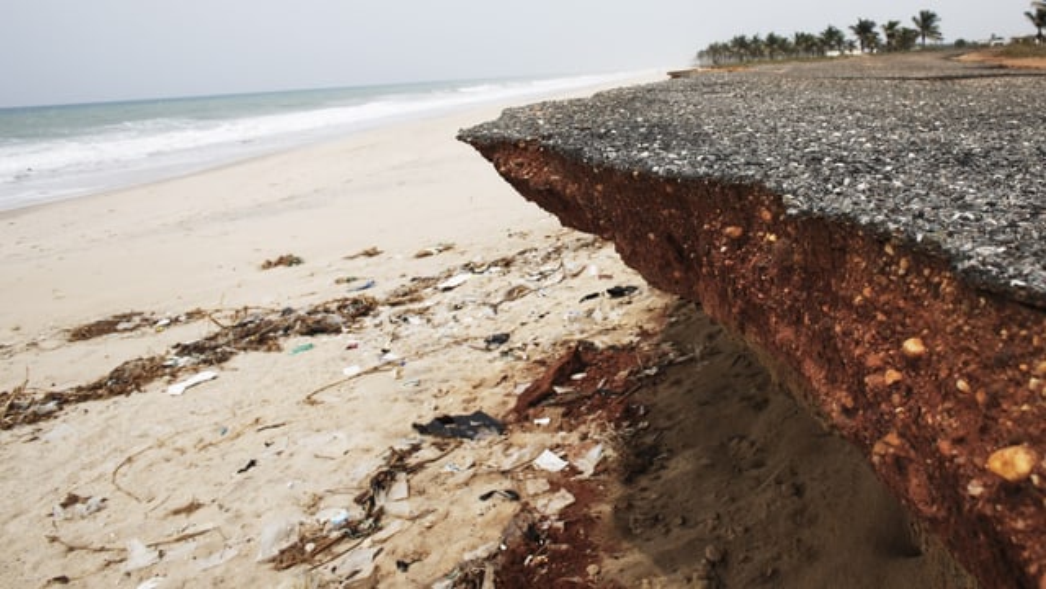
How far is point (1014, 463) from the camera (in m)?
1.245
